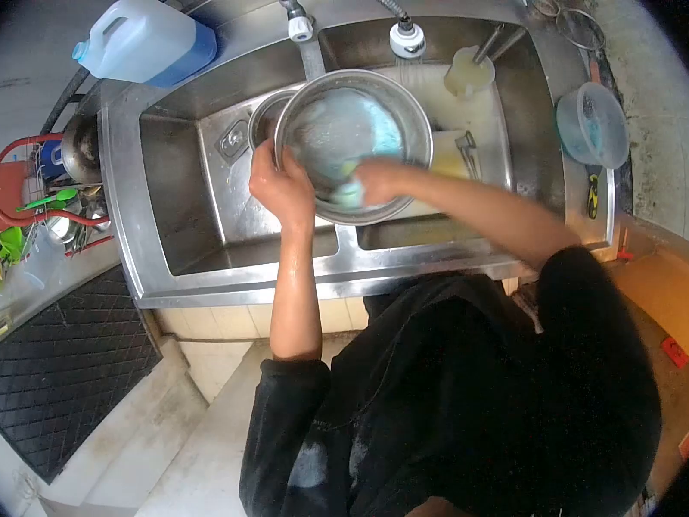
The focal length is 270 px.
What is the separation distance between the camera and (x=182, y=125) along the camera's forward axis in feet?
2.188

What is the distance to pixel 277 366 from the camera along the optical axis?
34.8cm

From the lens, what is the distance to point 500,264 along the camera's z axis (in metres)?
0.489

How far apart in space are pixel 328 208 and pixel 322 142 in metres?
0.148

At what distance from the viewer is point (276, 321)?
0.371 m

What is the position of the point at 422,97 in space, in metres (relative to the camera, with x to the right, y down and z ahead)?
(0.252, -0.508, 0.702)

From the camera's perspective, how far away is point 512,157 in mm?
660

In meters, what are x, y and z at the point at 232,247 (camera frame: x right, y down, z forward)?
(-0.407, -0.043, 0.901)

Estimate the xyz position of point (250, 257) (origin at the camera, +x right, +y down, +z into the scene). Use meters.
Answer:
(-0.332, -0.004, 0.896)

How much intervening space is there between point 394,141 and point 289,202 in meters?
0.263

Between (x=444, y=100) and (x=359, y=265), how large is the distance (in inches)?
23.63

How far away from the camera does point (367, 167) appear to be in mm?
402

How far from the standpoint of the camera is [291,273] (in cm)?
36.1

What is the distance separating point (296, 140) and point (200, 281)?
17.63 inches

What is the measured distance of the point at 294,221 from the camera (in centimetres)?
34.4

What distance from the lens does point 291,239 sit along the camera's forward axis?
352 mm
